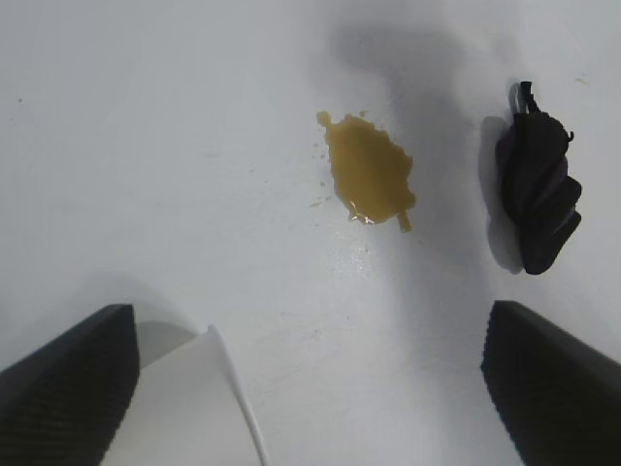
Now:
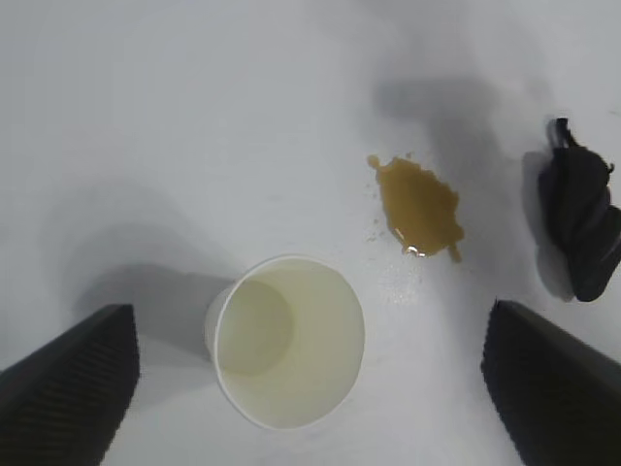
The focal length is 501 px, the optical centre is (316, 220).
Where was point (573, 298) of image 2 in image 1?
[522, 270]
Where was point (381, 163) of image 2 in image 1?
[332, 121]
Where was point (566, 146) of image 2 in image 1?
[527, 111]
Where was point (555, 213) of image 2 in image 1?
[511, 183]
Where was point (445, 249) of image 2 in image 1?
[395, 217]
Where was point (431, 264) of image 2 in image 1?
[378, 232]
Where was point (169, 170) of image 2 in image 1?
[82, 116]
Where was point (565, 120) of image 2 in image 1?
[528, 84]
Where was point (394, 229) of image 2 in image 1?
[342, 194]
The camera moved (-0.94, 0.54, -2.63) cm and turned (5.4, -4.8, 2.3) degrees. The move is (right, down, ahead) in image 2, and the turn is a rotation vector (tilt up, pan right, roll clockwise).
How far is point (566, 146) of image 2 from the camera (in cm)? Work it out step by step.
In image 1: (527, 111)
Lens distortion: small
Without the rotation = (527, 111) rotated by (-5.4, 4.8, -2.3) degrees = (570, 147)
Disparity in x = 570 - 566 = 4 px, too small to triangulate
Estimated depth: about 34.0 cm
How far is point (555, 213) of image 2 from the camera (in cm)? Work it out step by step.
In image 1: (511, 183)
Lens distortion: small
Without the rotation = (511, 183) rotated by (-5.4, 4.8, -2.3) degrees = (560, 221)
Disparity in y = 221 - 213 = 8 px, too small to triangulate
Estimated depth: about 32.4 cm
